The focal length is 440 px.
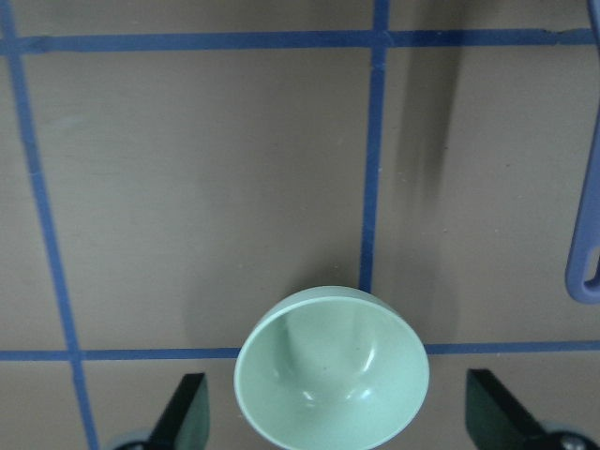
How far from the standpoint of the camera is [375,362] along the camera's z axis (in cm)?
34.8

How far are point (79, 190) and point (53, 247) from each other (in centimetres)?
5.2

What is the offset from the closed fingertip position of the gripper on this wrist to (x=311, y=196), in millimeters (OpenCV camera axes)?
(-5, -79, 153)

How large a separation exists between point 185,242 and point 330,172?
12.0 cm

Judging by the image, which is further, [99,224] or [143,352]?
[143,352]

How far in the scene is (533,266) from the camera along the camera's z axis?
33.2cm

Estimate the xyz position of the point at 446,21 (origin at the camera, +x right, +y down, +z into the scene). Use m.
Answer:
(0.092, -0.129, 0.273)

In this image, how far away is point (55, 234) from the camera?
0.323 metres

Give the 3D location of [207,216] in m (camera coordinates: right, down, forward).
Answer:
(-0.068, -0.008, 0.318)

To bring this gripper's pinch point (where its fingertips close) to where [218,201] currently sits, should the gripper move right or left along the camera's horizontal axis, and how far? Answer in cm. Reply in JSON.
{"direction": "left", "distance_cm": 7.2}

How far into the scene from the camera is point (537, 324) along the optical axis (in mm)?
350

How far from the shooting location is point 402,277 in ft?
1.100

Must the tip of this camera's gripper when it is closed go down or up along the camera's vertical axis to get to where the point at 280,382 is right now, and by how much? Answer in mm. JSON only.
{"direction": "down", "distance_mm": 65}

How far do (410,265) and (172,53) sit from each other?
22.4 cm

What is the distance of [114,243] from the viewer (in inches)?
12.82

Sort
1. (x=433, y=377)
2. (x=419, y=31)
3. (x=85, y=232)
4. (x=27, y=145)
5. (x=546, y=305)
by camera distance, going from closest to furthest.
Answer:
(x=419, y=31)
(x=27, y=145)
(x=85, y=232)
(x=546, y=305)
(x=433, y=377)

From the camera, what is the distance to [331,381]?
14.03 inches

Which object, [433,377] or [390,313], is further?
[433,377]

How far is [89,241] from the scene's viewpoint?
0.325 metres

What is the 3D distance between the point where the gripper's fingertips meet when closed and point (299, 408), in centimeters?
20.1

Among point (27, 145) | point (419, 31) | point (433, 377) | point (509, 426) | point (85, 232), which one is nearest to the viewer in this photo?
point (509, 426)

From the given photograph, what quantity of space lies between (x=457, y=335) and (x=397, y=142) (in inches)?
6.55

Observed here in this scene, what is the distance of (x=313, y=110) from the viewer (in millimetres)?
292

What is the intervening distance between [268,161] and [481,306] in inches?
7.93

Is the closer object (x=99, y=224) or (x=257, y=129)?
(x=257, y=129)

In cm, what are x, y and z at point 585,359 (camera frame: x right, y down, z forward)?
(23.8, 11.1, 36.2)

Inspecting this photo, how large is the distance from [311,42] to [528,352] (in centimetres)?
29.8
